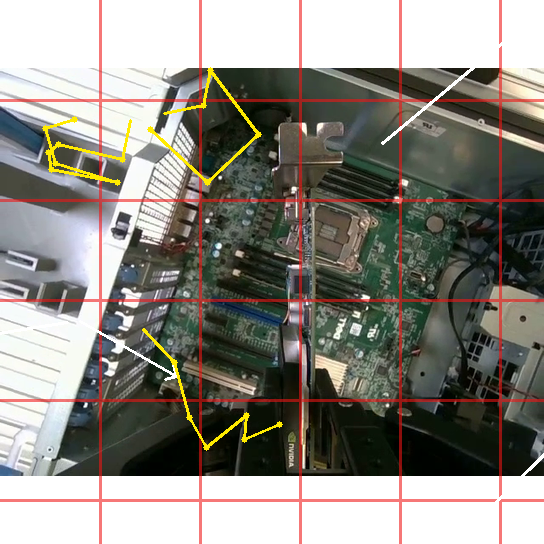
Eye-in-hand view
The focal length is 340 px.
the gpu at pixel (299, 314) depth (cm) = 15.3
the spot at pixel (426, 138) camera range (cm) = 29.2
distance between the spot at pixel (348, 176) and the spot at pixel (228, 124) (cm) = 14.9
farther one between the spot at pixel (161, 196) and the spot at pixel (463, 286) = spot at pixel (463, 286)
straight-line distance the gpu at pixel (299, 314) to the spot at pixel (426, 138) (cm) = 23.2
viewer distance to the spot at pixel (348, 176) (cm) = 37.9
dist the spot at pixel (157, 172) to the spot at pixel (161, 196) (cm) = 3.8
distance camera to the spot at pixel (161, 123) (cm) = 25.0
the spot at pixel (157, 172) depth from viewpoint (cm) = 24.6
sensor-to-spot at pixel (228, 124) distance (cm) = 38.1
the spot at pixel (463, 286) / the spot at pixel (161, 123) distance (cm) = 36.6
